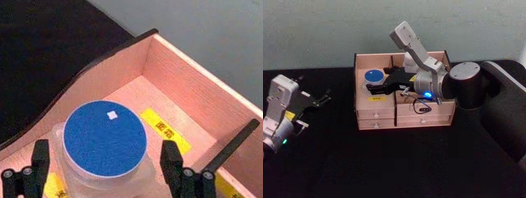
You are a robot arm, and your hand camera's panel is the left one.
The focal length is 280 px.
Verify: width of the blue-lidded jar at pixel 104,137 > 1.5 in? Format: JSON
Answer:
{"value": true}
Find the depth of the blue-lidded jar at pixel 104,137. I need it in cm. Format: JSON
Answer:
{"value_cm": 16.5}
